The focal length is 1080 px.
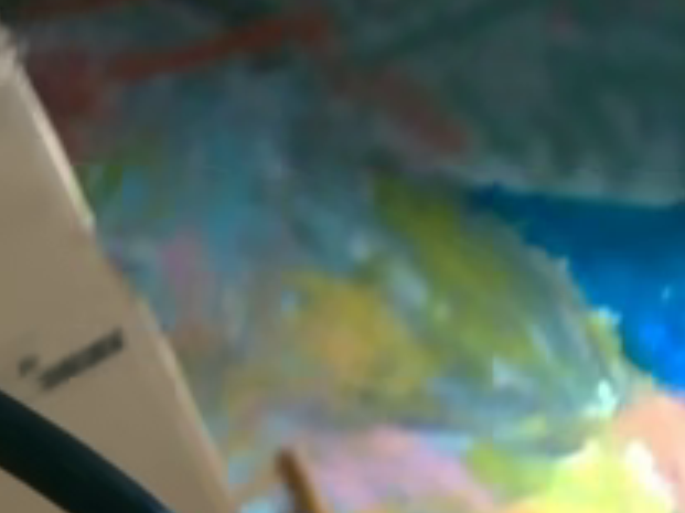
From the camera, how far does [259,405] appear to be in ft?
4.806

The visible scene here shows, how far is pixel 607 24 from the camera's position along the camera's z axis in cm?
184.6

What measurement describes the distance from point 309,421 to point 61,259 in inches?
31.79

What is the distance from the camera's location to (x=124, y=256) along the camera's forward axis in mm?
1665

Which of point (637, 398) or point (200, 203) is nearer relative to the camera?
point (637, 398)

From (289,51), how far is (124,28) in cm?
34.2

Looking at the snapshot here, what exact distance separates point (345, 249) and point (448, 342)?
0.759 ft

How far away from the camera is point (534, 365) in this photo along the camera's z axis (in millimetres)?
1458

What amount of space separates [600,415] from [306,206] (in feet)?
1.856

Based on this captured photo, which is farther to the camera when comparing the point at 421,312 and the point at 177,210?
the point at 177,210

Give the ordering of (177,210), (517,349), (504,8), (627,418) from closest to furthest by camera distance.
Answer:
(627,418) → (517,349) → (177,210) → (504,8)

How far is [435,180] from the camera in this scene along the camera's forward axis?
5.549ft

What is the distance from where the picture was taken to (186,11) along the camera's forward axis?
6.731 feet

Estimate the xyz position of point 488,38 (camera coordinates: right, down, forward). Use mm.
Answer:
(243, -367, 1875)

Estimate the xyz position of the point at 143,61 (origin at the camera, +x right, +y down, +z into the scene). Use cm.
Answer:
(-36.4, -35.2, 197.3)

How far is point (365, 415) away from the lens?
1.440 metres

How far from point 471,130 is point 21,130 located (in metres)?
1.211

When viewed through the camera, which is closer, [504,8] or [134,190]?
[134,190]

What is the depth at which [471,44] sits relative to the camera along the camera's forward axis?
1.869 metres

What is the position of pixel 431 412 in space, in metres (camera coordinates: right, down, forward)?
(0.117, 0.209, 1.432)

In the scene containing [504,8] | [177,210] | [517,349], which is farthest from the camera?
[504,8]

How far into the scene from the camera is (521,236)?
5.237 feet

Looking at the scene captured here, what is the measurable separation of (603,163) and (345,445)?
59.9 centimetres
